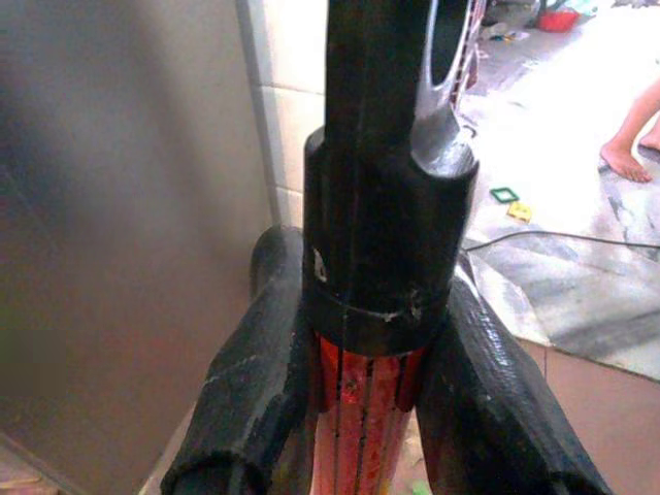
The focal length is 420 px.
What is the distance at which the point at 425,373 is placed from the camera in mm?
74

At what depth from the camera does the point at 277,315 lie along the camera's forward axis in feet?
0.222

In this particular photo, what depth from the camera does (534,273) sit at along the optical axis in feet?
3.625

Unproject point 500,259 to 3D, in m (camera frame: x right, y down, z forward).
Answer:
(0.456, 0.043, 1.147)

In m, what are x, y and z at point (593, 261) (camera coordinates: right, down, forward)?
(0.704, 0.048, 1.136)

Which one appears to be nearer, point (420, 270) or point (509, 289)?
point (420, 270)

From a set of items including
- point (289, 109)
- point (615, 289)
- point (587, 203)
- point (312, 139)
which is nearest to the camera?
point (312, 139)

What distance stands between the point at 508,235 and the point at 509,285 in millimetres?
198

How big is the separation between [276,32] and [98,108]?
0.386 metres

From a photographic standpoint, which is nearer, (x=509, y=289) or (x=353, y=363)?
(x=353, y=363)

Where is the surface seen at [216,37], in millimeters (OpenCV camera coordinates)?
(-168, -297, 608)

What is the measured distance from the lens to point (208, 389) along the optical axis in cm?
6.0

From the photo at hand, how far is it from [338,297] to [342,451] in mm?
46

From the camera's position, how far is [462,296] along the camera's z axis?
71 mm

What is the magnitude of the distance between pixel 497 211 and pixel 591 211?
287mm

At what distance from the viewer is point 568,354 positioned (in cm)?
92.9

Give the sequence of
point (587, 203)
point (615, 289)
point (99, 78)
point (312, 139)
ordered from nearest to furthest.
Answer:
point (312, 139)
point (99, 78)
point (615, 289)
point (587, 203)

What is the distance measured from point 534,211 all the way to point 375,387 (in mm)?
1375

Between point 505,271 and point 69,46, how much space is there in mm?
1036

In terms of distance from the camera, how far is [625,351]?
3.046ft

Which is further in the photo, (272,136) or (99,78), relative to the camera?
(272,136)

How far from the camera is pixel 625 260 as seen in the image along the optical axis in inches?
44.61

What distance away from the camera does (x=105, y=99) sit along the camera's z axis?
18.08 inches
